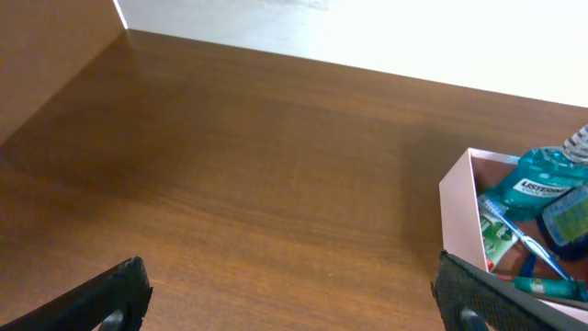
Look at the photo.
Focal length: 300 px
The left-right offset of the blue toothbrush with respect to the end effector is 12.7 inches to the right.
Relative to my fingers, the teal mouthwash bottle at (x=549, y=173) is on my right.
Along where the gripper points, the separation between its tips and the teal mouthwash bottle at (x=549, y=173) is 9.5 inches.
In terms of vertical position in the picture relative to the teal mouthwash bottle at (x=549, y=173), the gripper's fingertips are further down.
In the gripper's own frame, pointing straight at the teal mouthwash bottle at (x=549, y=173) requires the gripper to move down.
